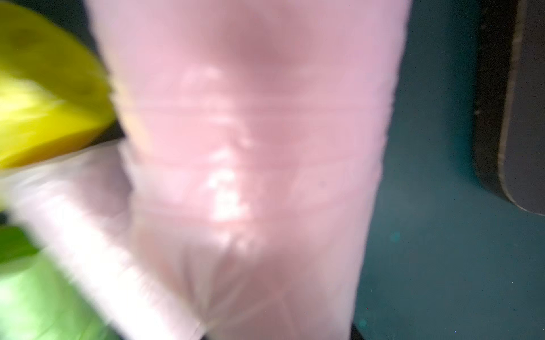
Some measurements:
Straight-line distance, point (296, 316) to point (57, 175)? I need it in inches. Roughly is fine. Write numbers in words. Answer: four inches
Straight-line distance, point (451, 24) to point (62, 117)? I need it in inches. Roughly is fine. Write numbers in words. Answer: eight inches
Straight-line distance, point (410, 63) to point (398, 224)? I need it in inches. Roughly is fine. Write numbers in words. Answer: four inches
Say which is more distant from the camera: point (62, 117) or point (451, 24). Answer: point (451, 24)
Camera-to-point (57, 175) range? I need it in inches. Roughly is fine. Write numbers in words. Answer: three inches
